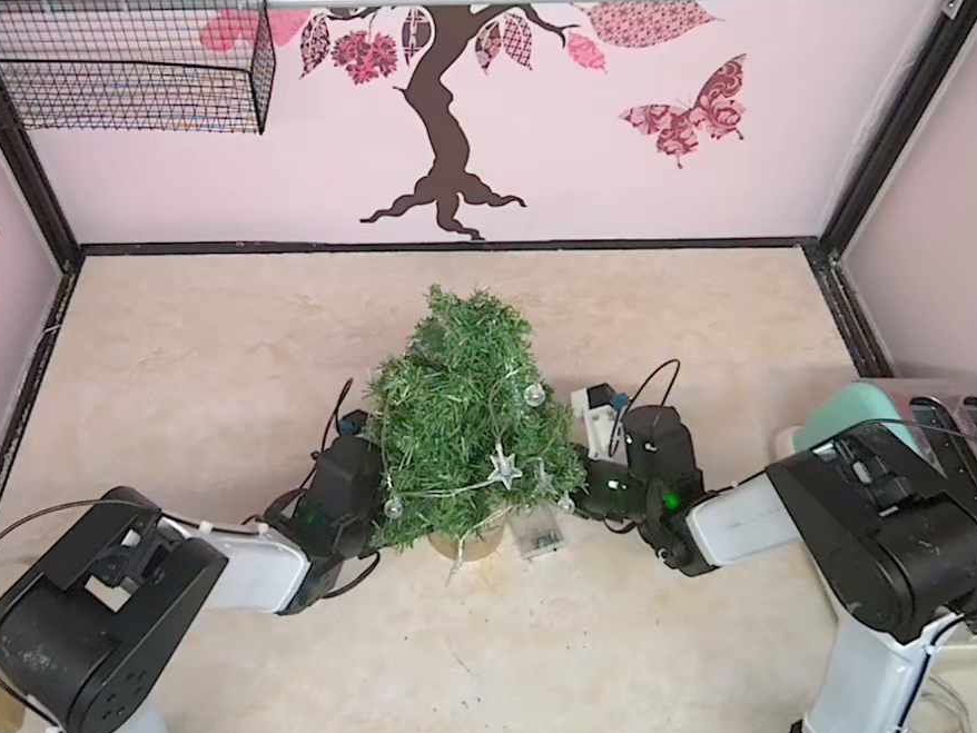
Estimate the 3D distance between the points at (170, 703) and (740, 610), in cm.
61.6
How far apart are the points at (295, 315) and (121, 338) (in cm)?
24.7
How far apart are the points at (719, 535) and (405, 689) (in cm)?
35.9
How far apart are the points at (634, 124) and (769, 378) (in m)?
0.399
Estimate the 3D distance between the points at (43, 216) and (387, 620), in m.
0.769
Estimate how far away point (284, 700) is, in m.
0.826
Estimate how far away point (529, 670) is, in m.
0.847
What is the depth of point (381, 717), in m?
0.817
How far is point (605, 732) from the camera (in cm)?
80.7
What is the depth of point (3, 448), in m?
1.074
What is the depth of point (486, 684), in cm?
83.8
